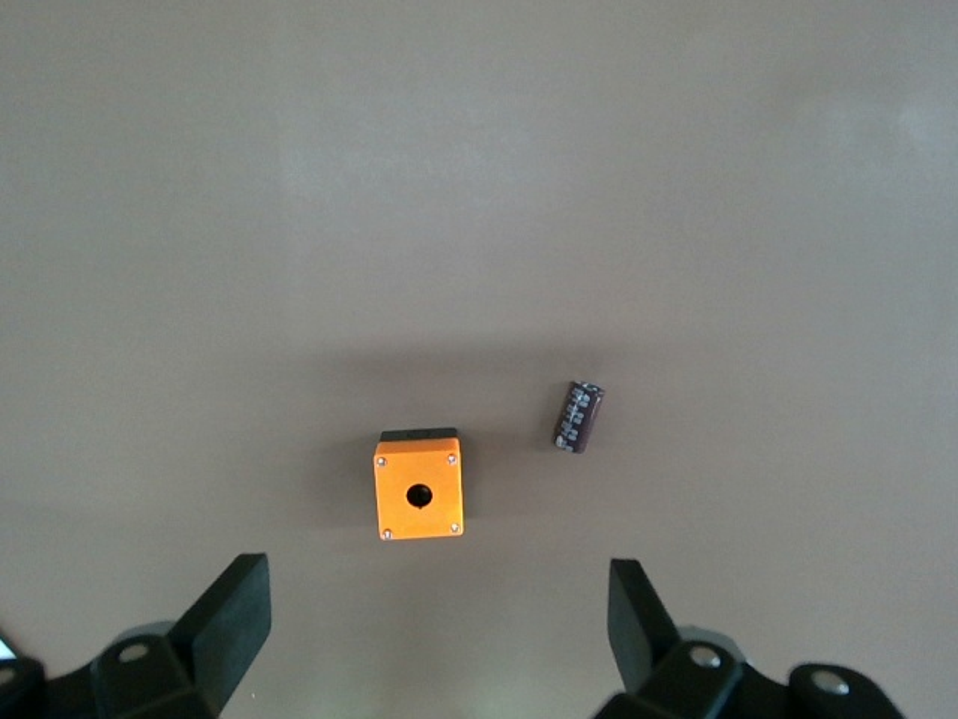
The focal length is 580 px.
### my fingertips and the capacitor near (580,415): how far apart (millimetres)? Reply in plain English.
Distance from the claw tips to the capacitor near (580,415) is estimated at 370 millimetres.

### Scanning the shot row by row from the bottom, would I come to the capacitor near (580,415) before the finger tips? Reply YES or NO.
NO.

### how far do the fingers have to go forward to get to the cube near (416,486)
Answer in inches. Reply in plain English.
Looking down the gripper's axis, the fingertips are behind the cube near (416,486) by 13 inches.

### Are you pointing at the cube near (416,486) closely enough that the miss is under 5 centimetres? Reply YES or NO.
NO

